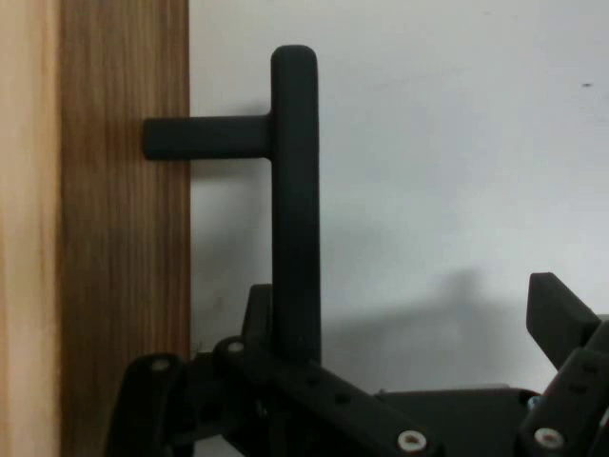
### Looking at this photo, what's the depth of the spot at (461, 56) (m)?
0.237m

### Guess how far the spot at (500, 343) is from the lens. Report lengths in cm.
22.8cm

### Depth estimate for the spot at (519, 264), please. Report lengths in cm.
22.9cm

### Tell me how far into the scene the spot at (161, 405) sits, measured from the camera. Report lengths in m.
0.113m

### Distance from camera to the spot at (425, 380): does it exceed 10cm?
Yes

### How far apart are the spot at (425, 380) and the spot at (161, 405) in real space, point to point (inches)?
5.6in

